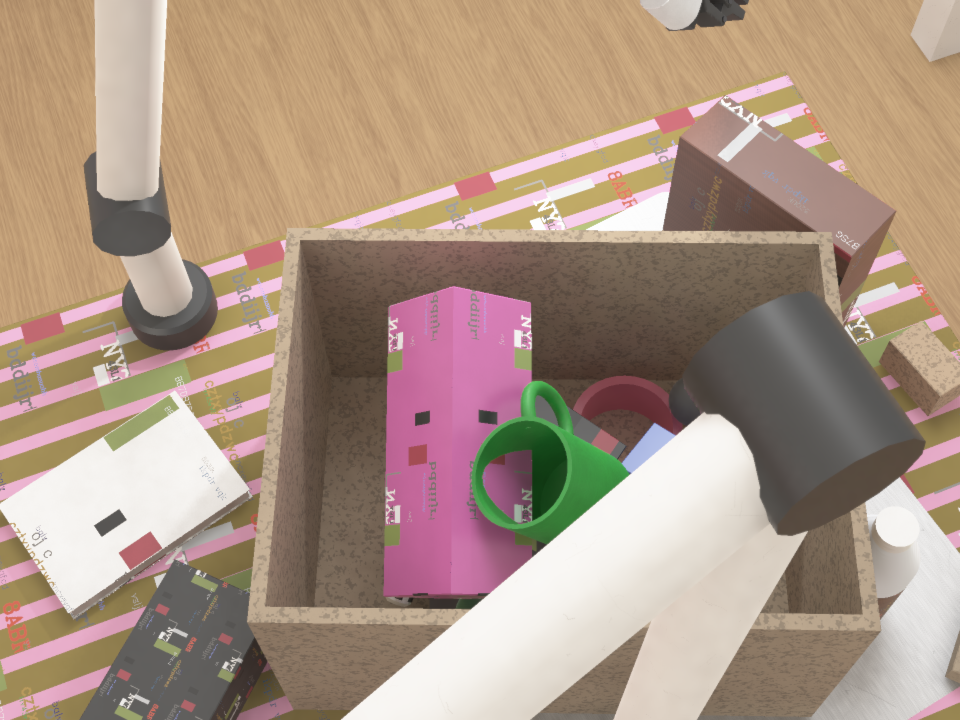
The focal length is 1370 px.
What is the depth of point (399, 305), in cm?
96.4
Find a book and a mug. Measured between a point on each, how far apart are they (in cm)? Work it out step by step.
Book: pixel (124, 503), depth ≈ 112.7 cm
Mug: pixel (548, 467), depth ≈ 96.9 cm
Gap in the image plane ≈ 34.4 cm
Depth gap = 112.7 - 96.9 = 15.8 cm
Total distance = √(gap in the image plane² + depth gap²) = √(34.4² + 15.8²) = 37.9 cm
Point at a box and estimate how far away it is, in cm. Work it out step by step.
Pixel: (923, 368)
Edges: (896, 336), (953, 399)
Size in the image = √((953 - 896)² + (399 - 336)²) = 85 px
True size ≈ 7.1 cm
Depth = focal length × true size / size in the image = 1370 × 7.1 / 85 = 114.4 cm
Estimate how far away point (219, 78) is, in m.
2.170
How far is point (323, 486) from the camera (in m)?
1.145
